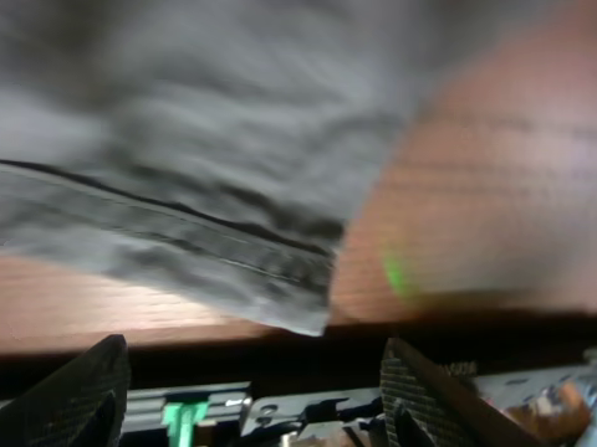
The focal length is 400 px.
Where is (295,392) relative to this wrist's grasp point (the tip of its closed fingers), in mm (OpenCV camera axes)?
(8, 48, 102)

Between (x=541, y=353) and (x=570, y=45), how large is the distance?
18.5 centimetres

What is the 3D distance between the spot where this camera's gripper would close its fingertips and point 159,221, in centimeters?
5.2

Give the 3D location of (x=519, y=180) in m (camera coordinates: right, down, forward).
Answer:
(0.074, -0.015, 0.144)

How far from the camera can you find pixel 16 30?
0.07 meters

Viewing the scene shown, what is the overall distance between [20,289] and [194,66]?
0.338 feet

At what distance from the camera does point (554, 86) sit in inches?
4.56

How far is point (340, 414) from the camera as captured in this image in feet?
0.76

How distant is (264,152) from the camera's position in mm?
110

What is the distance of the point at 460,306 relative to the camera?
211mm

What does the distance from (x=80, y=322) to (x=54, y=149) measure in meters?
0.09

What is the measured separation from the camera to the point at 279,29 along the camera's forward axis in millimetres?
86

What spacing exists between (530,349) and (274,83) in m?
0.22

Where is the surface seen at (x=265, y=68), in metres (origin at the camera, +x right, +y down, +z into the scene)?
(-0.008, -0.035, 0.092)

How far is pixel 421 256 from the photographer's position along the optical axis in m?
0.17

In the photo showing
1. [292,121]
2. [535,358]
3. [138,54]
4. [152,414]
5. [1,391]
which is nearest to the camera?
[138,54]

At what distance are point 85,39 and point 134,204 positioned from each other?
47mm

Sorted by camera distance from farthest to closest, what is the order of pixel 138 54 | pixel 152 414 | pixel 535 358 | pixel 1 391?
pixel 535 358 > pixel 152 414 > pixel 1 391 > pixel 138 54

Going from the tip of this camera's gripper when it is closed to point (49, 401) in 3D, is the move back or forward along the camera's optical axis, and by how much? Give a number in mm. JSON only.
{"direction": "back", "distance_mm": 35}

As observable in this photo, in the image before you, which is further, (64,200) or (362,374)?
(362,374)

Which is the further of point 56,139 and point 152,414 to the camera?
point 152,414

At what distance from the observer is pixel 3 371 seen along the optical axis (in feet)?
0.56

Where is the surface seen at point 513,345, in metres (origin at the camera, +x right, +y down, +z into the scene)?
(0.120, 0.069, 0.240)

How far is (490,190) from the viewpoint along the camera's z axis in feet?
0.48

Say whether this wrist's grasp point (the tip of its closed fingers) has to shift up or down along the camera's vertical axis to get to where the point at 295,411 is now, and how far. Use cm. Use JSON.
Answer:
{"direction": "down", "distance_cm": 6.5}

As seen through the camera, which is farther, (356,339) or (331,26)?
(356,339)

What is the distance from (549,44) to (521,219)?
75mm
